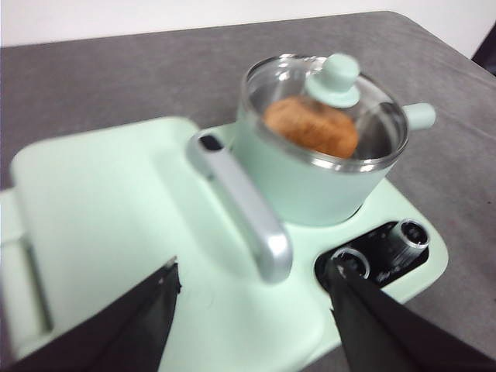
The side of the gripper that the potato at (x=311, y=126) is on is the right.
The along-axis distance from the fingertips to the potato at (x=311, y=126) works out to 8.3 in.
